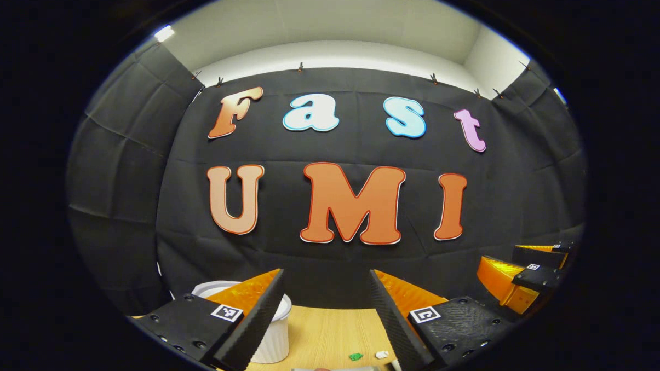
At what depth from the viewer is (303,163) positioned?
48.0cm

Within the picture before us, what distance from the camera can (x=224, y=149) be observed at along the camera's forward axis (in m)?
0.50

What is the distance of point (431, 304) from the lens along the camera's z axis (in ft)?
0.20

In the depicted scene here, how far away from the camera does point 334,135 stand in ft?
1.62

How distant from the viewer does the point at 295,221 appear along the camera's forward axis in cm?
46.4

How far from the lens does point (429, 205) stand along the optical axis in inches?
17.95

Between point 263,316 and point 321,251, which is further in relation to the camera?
point 321,251

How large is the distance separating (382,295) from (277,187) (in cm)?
43.5

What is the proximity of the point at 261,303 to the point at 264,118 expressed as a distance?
57.2 cm

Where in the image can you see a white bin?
[269, 342]

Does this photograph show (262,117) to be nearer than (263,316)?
No

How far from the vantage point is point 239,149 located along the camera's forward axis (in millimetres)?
497

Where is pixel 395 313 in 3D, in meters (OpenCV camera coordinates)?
(0.034, 0.072, 0.060)

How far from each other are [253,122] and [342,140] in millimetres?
298

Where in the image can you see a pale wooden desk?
(332, 331)

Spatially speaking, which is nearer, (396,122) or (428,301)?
(428,301)

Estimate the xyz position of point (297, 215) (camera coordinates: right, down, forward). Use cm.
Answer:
(-9.0, 9.3, 46.7)

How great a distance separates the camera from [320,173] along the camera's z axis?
466 millimetres

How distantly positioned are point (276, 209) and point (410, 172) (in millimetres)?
400
